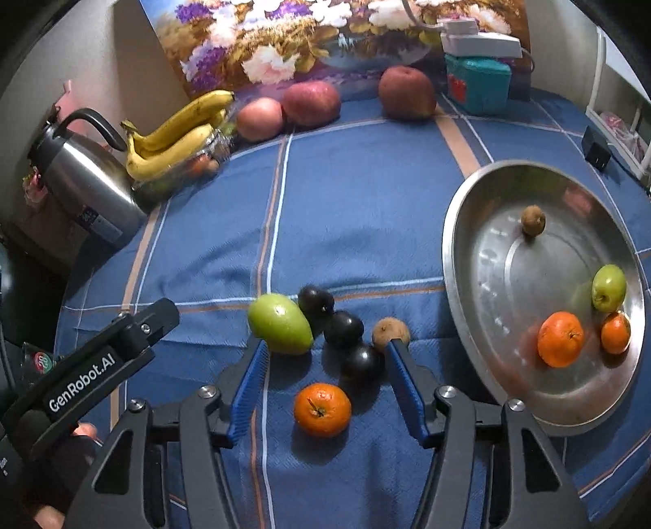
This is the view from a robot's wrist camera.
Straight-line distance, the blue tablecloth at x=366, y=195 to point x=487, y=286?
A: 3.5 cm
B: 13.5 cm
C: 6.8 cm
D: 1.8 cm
B
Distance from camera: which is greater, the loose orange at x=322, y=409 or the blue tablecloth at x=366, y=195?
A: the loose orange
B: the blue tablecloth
B
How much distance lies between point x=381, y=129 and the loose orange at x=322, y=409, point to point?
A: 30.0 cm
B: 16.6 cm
A
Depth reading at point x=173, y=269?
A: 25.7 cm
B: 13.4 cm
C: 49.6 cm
A
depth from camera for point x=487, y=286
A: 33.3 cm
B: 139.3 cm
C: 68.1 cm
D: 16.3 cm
D
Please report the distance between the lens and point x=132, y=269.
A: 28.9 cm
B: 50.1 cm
A
